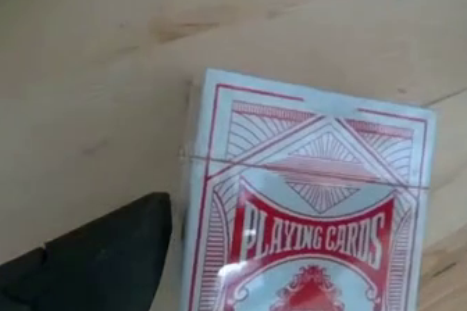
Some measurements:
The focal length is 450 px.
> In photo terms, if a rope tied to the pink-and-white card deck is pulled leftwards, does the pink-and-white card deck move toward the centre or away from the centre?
toward the centre
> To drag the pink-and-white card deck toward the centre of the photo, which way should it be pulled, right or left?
left
